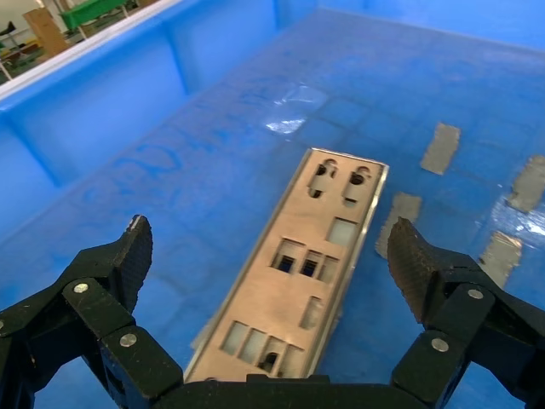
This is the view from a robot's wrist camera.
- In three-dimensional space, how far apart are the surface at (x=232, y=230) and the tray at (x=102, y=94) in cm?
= 11.6
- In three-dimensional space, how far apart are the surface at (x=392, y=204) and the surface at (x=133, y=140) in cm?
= 16.9
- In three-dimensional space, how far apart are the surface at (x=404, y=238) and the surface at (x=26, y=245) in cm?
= 19.9
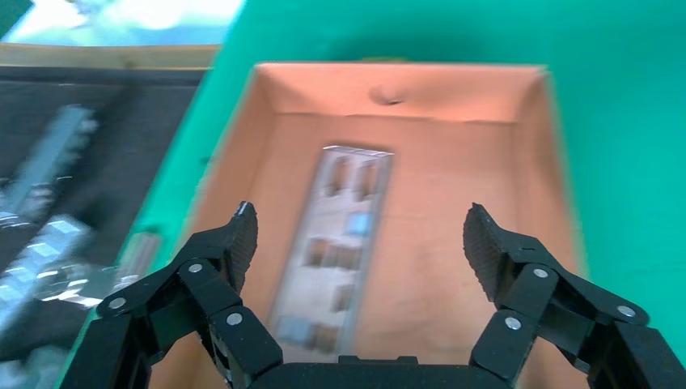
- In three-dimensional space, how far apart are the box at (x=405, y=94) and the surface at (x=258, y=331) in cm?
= 23.2
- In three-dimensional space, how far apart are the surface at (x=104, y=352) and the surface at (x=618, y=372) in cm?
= 12.3
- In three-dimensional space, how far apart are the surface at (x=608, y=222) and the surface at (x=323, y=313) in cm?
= 18.3
